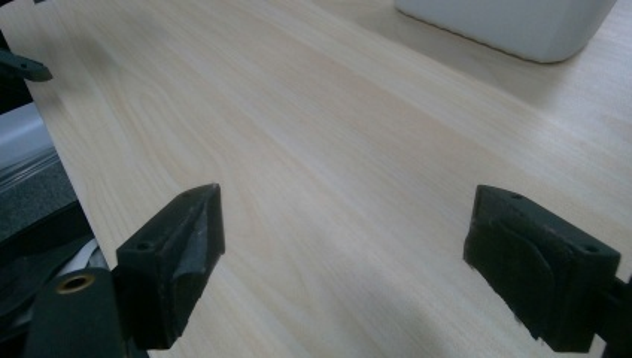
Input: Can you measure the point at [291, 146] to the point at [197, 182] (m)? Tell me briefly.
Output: 0.058 m or so.
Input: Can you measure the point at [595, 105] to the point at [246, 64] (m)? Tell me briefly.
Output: 0.231 m or so.
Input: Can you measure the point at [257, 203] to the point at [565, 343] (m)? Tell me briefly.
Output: 0.137 m or so.
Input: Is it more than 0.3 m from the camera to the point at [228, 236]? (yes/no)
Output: no
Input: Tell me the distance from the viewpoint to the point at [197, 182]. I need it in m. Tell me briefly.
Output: Its depth is about 0.186 m.
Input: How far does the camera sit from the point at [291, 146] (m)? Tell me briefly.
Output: Its depth is about 0.195 m.
